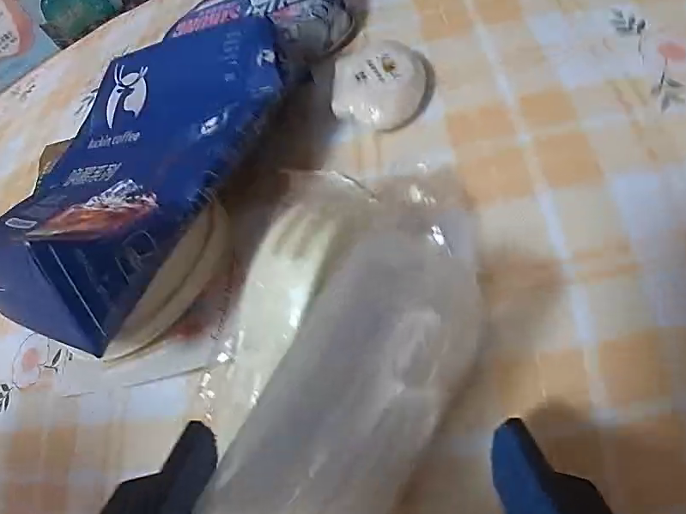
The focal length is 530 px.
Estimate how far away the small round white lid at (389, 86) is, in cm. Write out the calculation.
Physical size ≈ 4.1 cm
Opposite edges: (332, 86), (433, 86)
Size in the image = 433 - 332 = 101 px
Depth = focal length * physical size / size in the image = 530 * 4.1 / 101 = 21.5 cm
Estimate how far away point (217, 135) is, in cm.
18.7
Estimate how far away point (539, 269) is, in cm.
15.4
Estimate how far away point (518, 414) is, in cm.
13.6
